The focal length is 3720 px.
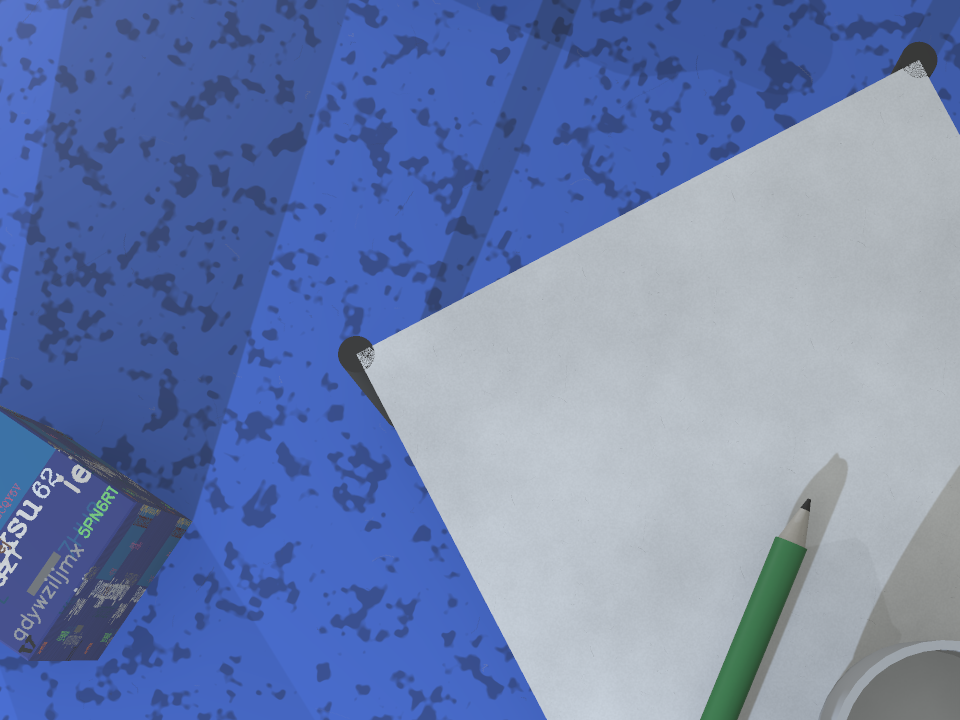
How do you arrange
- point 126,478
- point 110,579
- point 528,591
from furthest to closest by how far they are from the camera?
point 126,478, point 110,579, point 528,591

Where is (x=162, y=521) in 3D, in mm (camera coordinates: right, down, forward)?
(-129, 65, 1505)

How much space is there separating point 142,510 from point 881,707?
0.317 m

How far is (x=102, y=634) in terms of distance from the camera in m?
1.556

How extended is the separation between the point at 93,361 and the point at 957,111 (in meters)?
0.389

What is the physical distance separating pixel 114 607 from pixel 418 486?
0.486 feet

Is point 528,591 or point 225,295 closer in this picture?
point 528,591

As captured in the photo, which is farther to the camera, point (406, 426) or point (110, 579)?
point (110, 579)

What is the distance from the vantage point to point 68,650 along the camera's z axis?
1485 mm

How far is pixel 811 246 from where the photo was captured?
1.286m

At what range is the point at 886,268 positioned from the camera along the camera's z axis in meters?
1.284

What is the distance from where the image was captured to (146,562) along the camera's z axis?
1.541m

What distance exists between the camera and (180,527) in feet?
5.165

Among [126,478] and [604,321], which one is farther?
[126,478]

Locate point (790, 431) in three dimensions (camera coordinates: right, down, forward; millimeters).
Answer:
(107, 25, 1281)

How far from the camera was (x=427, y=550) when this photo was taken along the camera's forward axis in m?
1.598

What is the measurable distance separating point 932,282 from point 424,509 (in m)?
0.375

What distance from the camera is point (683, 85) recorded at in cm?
161.1

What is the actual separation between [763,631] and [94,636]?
37.3 cm

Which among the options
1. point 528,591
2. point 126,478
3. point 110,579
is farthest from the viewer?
point 126,478

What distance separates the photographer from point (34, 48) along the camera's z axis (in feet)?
5.314

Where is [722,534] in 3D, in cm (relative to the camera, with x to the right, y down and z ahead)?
(8.3, 6.0, 127.9)

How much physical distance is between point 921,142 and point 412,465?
1.254ft
